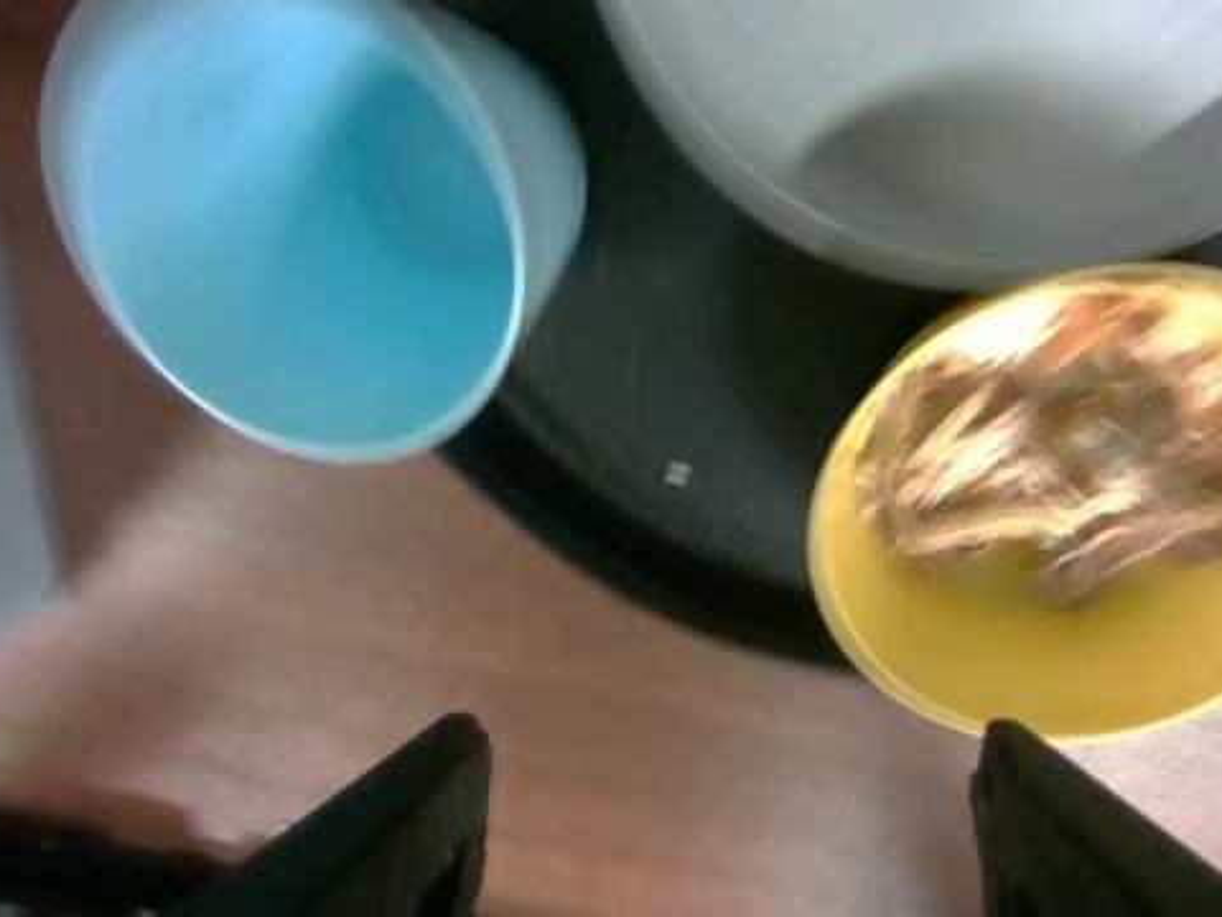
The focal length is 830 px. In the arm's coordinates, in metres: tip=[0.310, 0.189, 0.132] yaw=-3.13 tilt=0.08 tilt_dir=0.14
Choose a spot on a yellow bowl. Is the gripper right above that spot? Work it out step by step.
Yellow bowl: pixel (1103, 671)
Where the gripper would land: (768, 366)
Offset right in the picture ≈ 0.093 m
Offset up in the picture ≈ -0.075 m
Picture right, in the arm's axes = (cos(yaw), sin(yaw)) = (cos(-3.13), sin(-3.13)) = (-1.000, -0.012)
Picture up, in the arm's axes = (-sin(yaw), cos(yaw)) = (0.012, -1.000)
Move = offset right × picture right + offset up × picture up = 0.093 × (-1.000, -0.012) + (-0.075) × (0.012, -1.000) = (-0.094, 0.074) m
Goal = tip + move = (0.310, 0.189) + (-0.094, 0.074) = (0.216, 0.263) m
Length of the move = √((-0.094)² + 0.074²) = 0.120 m
Lined up (within 0.02 m)? 0.120 ≥ 0.02, so no
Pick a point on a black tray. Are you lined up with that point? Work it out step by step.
Black tray: pixel (714, 345)
Where the gripper would land: (768, 366)
Offset right in the picture ≈ -0.015 m
Offset up in the picture ≈ 0.005 m
Picture right, in the arm's axes = (cos(yaw), sin(yaw)) = (cos(-3.13), sin(-3.13)) = (-1.000, -0.012)
Picture up, in the arm's axes = (-sin(yaw), cos(yaw)) = (0.012, -1.000)
Move = offset right × picture right + offset up × picture up = -0.015 × (-1.000, -0.012) + 0.005 × (0.012, -1.000) = (0.015, -0.005) m
Goal = tip + move = (0.310, 0.189) + (0.015, -0.005) = (0.325, 0.184) m
Length of the move = √(0.015² + (-0.005)²) = 0.016 m
Lined up (within 0.02 m)? 0.016 < 0.02, so yes
